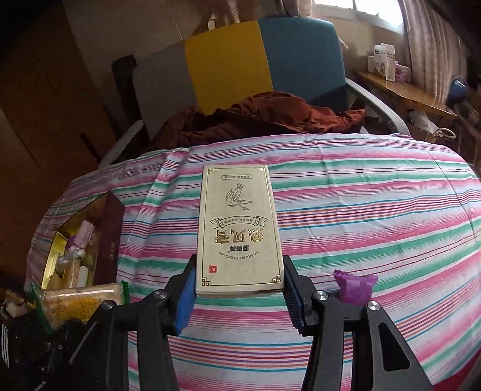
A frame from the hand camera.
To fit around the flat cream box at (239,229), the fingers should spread 5.2 centimetres.
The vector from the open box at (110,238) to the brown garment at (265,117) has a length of 47.6 centimetres.
